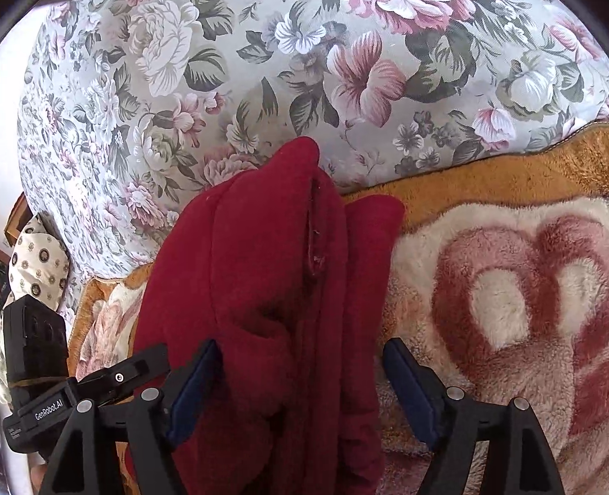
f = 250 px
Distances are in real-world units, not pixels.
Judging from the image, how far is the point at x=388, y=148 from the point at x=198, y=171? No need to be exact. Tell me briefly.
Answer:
7 in
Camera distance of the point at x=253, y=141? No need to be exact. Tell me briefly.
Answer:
Roughly 8 in.
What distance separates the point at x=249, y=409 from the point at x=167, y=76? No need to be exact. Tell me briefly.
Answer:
Roughly 11 in.
